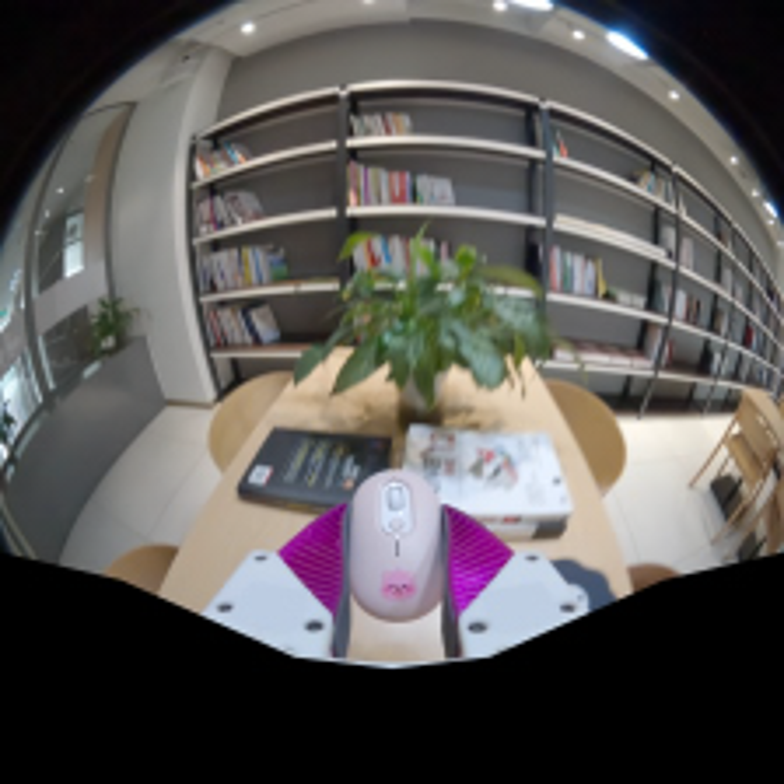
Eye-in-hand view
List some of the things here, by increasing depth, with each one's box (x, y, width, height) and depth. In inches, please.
book: [402, 424, 172, 115], 16.9 in
black book: [238, 427, 154, 84], 19.4 in
wooden chair: [546, 378, 80, 116], 29.3 in
wooden chair: [210, 371, 84, 101], 31.4 in
white book: [430, 178, 25, 28], 57.3 in
white book: [248, 304, 32, 39], 78.0 in

